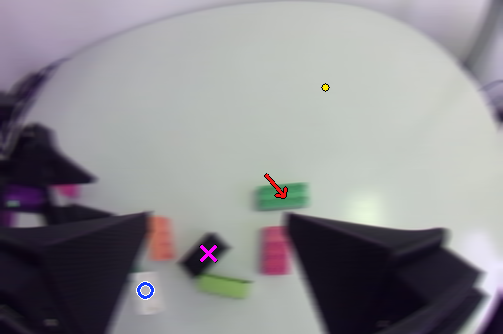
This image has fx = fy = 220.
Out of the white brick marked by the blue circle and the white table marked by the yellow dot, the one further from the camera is the white table.
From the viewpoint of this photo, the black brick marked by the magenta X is 264 millimetres away.
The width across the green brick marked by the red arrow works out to 32 millimetres.
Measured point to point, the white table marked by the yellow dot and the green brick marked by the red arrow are 217 millimetres apart.
